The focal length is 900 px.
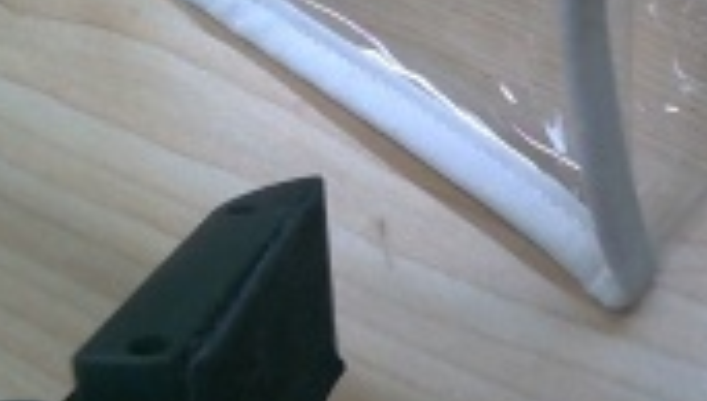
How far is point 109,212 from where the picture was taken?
0.173 m

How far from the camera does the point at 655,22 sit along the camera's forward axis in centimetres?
18.0

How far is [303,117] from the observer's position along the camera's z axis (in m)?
0.178

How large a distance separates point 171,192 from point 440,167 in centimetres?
4.9

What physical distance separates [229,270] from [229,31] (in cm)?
11.9

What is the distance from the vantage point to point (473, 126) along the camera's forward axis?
0.546 ft

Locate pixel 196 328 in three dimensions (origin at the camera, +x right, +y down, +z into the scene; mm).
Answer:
(-11, 10, 73)

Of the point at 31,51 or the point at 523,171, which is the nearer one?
the point at 523,171

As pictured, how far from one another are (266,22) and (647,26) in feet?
0.256

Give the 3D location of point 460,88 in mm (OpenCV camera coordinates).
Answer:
(21, -22, 177)

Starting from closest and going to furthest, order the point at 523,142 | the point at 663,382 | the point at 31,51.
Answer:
the point at 663,382, the point at 523,142, the point at 31,51

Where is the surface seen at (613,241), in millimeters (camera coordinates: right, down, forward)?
(44, 7, 149)

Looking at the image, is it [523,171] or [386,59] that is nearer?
[523,171]

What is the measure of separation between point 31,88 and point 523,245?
0.333 feet

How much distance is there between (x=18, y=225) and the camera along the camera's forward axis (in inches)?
6.86

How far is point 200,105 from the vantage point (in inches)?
7.21

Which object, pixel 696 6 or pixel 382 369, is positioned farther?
pixel 696 6

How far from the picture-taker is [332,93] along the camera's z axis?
7.03 inches

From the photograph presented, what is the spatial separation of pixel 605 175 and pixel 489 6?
0.051 metres

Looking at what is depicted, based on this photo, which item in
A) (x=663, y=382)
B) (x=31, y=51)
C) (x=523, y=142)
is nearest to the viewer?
(x=663, y=382)

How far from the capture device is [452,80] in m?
0.178

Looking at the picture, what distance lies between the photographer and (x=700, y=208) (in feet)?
0.509

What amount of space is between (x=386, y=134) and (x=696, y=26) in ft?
0.227
